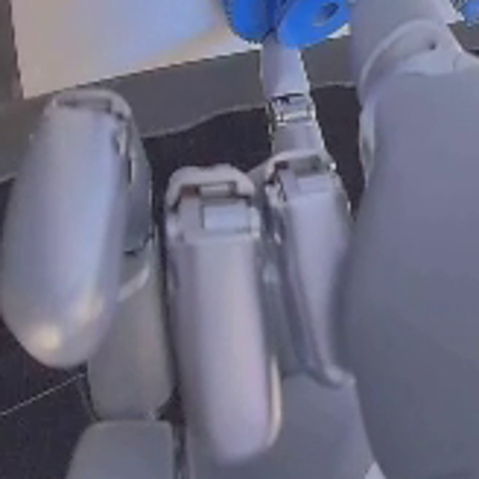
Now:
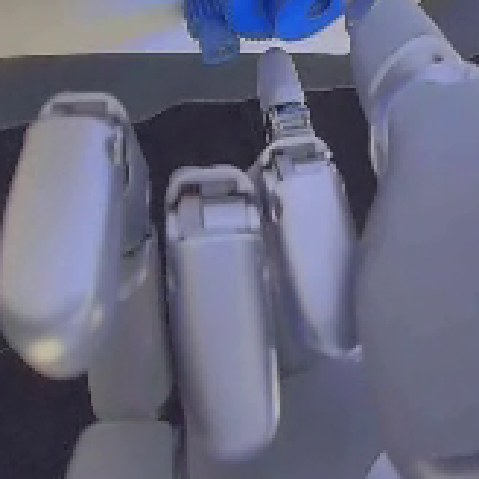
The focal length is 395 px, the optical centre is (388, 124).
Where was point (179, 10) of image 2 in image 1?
out of view
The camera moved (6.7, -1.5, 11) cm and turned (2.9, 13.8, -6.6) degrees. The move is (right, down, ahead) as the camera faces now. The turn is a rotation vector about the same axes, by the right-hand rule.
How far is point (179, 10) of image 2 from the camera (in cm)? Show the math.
In image 1: out of view, so can't triangulate
Depth by eye: about 14.4 cm
